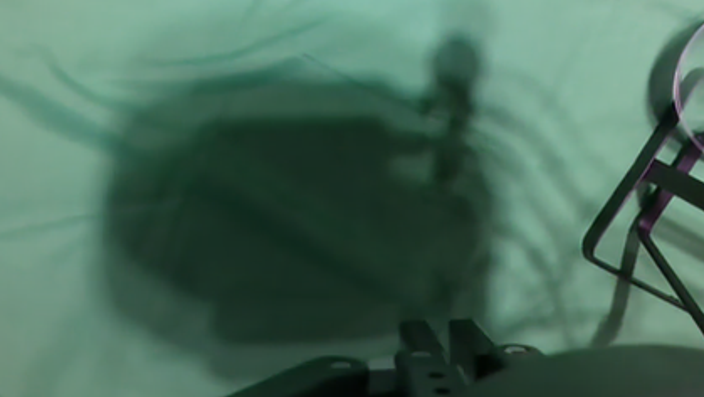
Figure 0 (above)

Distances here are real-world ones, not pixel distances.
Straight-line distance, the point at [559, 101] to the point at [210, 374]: 9.8 inches.
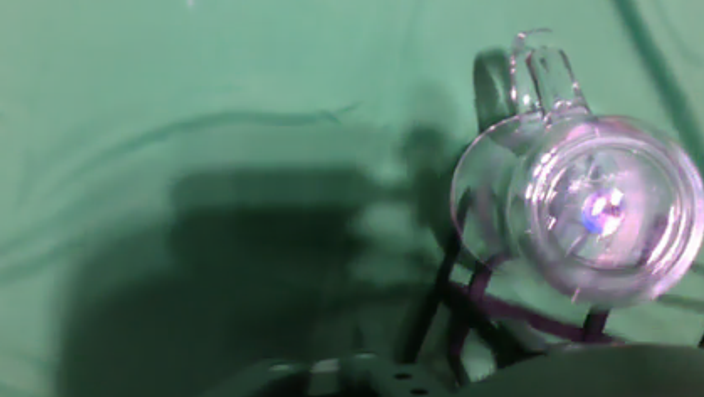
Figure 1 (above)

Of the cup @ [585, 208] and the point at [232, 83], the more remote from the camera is the point at [232, 83].
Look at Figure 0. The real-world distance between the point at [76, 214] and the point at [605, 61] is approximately 11.7 inches.
